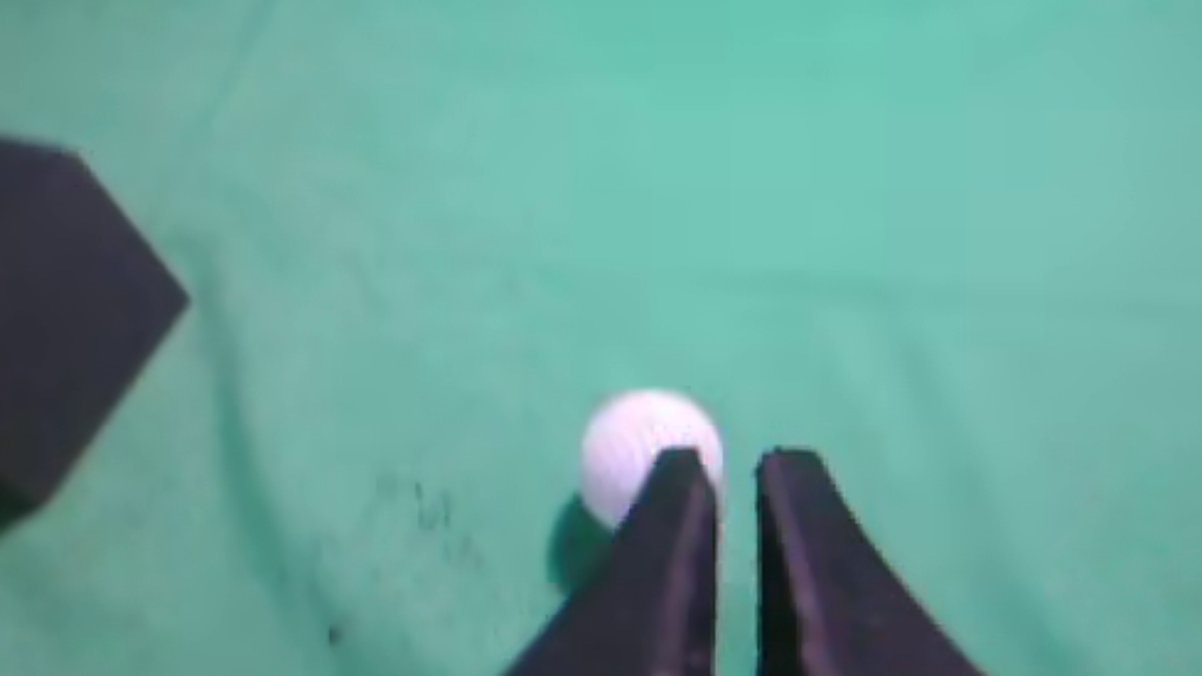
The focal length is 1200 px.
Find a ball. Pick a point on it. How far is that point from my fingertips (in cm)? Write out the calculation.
Where the fingertips would meet: pixel (724, 437), depth ≈ 12.1 cm
Ball: pixel (635, 426), depth ≈ 32.0 cm
Forward = object depth − fingertip depth = 32.0 − 12.1 = 19.9 cm
Right of the fingertips ≈ -2.5 cm
Down from the fingertips ≈ 3.9 cm
Total distance = √(forward² + right² + down²) = √(19.9² + (-2.5)² + 3.9²) = 20.4 cm
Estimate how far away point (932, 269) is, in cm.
38.8
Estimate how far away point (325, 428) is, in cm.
36.8
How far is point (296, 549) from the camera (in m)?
0.34
